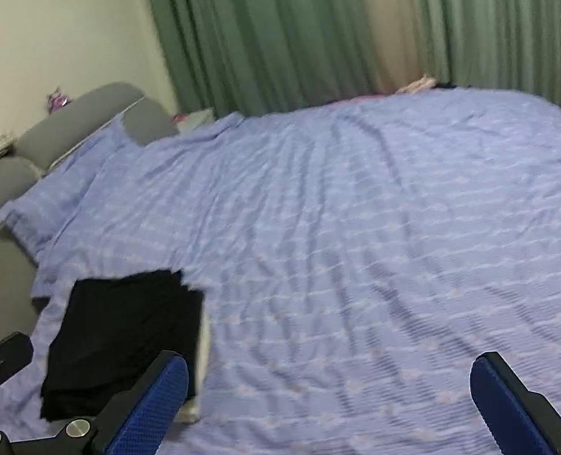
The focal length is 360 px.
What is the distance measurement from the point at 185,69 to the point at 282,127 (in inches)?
54.11

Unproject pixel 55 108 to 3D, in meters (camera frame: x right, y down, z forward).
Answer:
(-1.092, -0.571, 1.399)

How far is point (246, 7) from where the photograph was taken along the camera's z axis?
2058mm

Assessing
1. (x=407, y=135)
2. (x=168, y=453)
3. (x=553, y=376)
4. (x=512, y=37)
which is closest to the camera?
(x=553, y=376)

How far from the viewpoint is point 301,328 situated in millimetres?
587

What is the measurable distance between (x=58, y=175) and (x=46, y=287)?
0.43 m

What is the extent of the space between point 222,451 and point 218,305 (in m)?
0.30

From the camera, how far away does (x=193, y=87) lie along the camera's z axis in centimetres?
244.5

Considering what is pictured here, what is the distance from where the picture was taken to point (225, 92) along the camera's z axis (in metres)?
2.42

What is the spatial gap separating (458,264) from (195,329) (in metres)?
0.49

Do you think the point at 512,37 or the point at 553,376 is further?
the point at 512,37

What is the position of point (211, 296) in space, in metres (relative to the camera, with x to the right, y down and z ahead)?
(-0.142, 0.138, 0.705)

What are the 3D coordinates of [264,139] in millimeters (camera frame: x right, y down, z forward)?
(-66, -349, 1384)

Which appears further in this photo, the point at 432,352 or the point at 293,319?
the point at 293,319

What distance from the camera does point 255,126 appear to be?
156.3cm

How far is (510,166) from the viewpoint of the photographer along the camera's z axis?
850 millimetres

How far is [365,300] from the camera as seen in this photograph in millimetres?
598

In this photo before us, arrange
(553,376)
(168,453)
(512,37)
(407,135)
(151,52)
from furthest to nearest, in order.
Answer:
(151,52), (512,37), (407,135), (168,453), (553,376)

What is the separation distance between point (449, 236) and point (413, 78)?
1900 millimetres

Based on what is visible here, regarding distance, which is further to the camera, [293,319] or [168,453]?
[293,319]

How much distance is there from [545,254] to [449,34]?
2002 millimetres

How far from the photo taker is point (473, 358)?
0.45m

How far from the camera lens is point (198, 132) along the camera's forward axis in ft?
5.08
